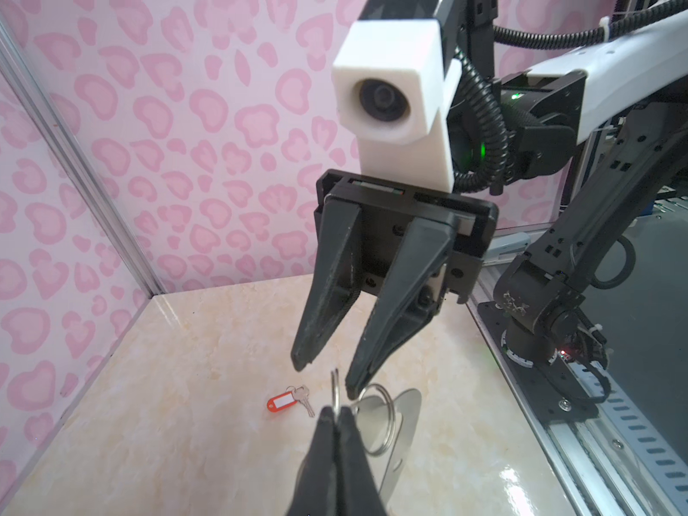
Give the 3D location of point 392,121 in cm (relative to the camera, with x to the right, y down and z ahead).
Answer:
(1.8, -4.9, 11.2)

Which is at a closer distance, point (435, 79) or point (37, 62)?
point (435, 79)

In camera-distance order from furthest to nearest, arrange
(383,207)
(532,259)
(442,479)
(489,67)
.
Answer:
(532,259) > (442,479) > (489,67) > (383,207)

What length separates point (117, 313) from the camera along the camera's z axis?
631 millimetres

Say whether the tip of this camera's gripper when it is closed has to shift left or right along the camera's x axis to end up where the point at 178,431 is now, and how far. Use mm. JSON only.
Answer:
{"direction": "left", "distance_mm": 245}

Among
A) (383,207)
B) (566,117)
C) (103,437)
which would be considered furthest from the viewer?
(103,437)

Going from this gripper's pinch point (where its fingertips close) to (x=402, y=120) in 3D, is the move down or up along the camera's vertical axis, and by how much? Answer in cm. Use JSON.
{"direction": "up", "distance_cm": 9.9}

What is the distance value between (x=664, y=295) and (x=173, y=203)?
0.942 m

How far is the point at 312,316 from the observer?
130mm

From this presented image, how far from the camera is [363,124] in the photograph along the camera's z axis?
0.116 metres

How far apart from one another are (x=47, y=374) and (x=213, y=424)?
1.053 ft

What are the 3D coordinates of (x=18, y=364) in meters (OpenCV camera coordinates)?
(-0.515, 0.157, 0.435)

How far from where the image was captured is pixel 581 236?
338 mm

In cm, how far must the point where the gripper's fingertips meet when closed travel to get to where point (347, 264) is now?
7.7

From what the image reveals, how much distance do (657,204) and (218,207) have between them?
1.016 meters

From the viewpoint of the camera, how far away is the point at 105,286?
60.9 centimetres

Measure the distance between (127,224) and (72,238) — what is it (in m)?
0.115

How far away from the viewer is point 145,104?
53.1 cm

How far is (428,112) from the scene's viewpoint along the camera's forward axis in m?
0.102

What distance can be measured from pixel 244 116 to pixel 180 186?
207 mm

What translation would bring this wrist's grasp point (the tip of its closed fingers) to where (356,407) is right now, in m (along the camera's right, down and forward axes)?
(0.011, 0.026, 0.064)

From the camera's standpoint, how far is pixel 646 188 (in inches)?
12.08

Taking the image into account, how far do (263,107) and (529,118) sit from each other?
48.4 centimetres

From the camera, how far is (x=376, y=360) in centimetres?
13.4

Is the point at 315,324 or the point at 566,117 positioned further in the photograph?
the point at 566,117

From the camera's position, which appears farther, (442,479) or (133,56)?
(133,56)

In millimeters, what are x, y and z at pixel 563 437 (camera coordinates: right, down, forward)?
(265, 204, 362)
